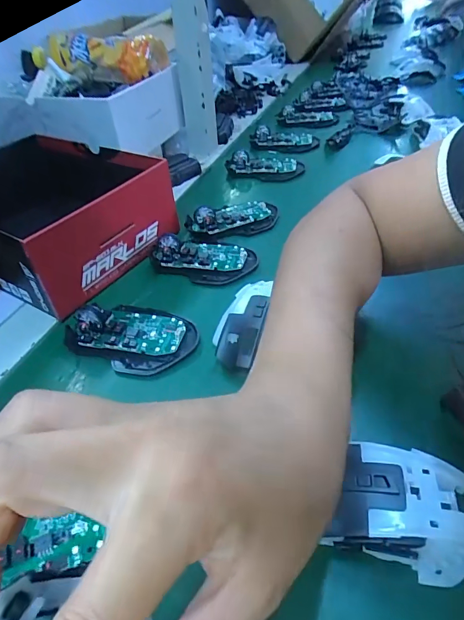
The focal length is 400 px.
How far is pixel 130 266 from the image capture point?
1.463ft

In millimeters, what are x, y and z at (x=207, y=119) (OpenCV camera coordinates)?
(-38, -304, 647)

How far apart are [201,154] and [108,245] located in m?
0.338

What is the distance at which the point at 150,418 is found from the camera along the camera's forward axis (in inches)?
5.08

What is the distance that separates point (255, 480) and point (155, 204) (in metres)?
0.386

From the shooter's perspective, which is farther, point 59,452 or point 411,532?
point 411,532

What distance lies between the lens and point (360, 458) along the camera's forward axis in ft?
0.785

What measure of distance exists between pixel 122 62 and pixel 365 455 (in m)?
0.587

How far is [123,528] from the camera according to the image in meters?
0.105

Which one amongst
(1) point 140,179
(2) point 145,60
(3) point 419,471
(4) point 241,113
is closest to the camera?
(3) point 419,471

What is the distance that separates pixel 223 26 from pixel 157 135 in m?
0.642

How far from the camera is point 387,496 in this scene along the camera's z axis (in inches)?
8.50

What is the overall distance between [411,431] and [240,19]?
124.9 cm

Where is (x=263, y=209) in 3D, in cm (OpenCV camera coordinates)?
(4.0, -12.8, 51.5)

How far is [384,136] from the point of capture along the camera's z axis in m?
0.690

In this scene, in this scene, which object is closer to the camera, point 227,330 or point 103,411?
point 103,411

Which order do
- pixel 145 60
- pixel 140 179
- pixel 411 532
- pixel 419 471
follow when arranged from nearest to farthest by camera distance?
pixel 411 532 → pixel 419 471 → pixel 140 179 → pixel 145 60

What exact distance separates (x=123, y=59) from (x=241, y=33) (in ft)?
2.263

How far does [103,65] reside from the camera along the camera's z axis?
0.591 meters

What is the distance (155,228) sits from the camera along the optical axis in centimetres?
46.1

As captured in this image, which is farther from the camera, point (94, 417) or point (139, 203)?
point (139, 203)

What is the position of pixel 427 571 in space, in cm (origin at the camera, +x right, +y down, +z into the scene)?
(10.5, 14.0, 21.7)

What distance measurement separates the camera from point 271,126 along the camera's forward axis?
711mm
